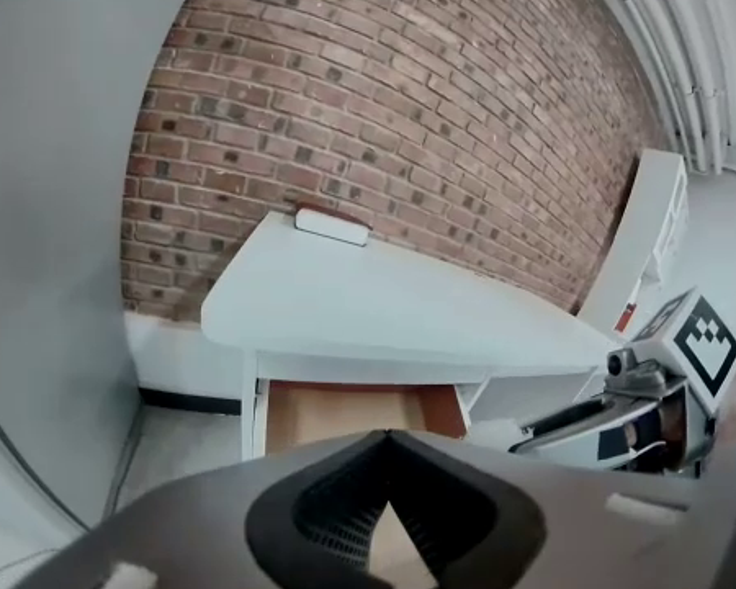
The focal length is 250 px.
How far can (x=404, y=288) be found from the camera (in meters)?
0.329

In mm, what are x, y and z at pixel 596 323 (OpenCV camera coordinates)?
(1366, 153, 1126)

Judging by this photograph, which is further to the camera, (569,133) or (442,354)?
(569,133)

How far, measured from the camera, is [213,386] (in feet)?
2.551

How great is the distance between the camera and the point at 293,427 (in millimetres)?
319

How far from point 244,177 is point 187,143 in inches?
7.18

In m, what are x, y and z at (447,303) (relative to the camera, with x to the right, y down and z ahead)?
(0.111, 0.012, 0.334)

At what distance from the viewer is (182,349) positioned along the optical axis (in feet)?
2.274

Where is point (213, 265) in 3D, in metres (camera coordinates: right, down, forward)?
(-0.450, -0.087, 0.665)

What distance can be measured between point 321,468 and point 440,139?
868 millimetres

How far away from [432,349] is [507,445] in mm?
90

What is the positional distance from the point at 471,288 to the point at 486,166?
546 mm

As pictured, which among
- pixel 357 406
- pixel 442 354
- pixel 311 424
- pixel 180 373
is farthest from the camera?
pixel 180 373

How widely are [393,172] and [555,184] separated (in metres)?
0.791

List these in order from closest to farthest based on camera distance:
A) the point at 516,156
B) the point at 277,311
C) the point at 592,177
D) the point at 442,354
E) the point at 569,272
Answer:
the point at 277,311, the point at 442,354, the point at 516,156, the point at 592,177, the point at 569,272

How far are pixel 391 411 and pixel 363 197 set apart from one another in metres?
0.588

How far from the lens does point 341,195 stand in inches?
27.28

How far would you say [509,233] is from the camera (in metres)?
0.922

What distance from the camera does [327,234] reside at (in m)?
0.504

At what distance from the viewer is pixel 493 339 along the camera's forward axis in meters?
0.255

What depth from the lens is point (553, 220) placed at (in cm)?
96.7

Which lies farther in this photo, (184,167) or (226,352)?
(226,352)
